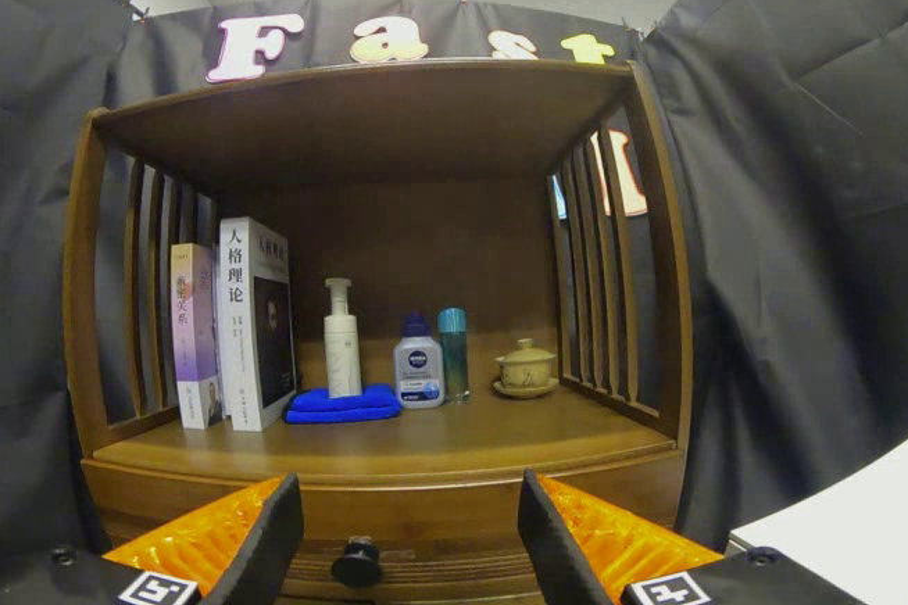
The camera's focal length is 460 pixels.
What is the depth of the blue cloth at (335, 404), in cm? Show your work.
True size ≈ 12.5 cm
Edge pixels: (290, 408), (396, 400)
Size in the image = √((396 − 290)² + (408 − 400)²) = 106 px
Depth = focal length × true size ÷ size in the image = 460 × 12.5 ÷ 106 = 54.2 cm
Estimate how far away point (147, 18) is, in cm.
101.0
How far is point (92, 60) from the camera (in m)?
0.86
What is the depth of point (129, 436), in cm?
39.4
